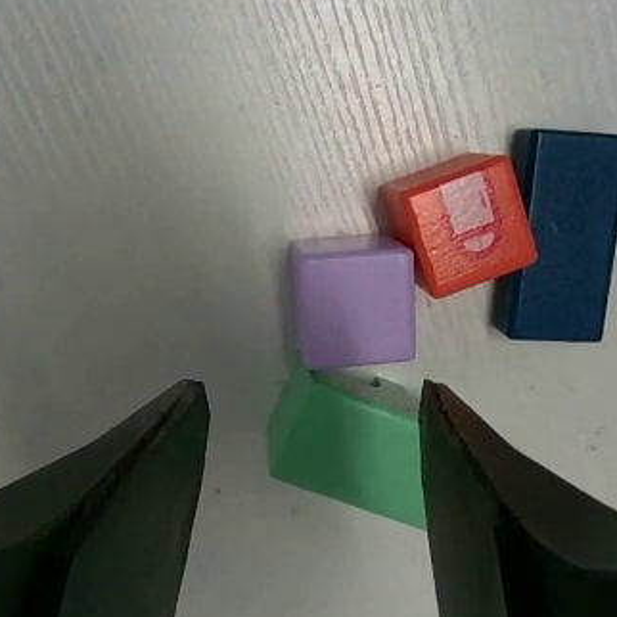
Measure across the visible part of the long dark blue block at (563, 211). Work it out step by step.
Actual span ≈ 5.9 cm
Opposite edges: (547, 340), (573, 131)
Apparent span = √((573 − 547)² + (340 − 131)²) = 211 px
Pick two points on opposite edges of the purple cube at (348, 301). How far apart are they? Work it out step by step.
Actual span ≈ 3.1 cm
Opposite edges: (291, 307), (414, 296)
Apparent span = √((414 − 291)² + (307 − 296)²) = 123 px
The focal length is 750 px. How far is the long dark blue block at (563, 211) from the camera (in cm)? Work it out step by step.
Depth = focal length × actual span / apparent span = 750 × 5.9 / 211 = 21.0 cm
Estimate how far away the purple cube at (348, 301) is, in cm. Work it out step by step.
Depth = focal length × actual span / apparent span = 750 × 3.1 / 123 = 18.9 cm
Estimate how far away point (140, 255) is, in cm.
21.1
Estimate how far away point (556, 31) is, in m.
0.211
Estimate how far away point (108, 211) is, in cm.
20.7
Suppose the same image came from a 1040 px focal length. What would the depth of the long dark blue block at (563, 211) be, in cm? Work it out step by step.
Depth = focal length × actual span / apparent span = 1040 × 5.9 / 211 = 29.1 cm
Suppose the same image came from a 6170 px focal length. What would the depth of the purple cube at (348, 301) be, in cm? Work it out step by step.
Depth = focal length × actual span / apparent span = 6170 × 3.1 / 123 = 155.5 cm
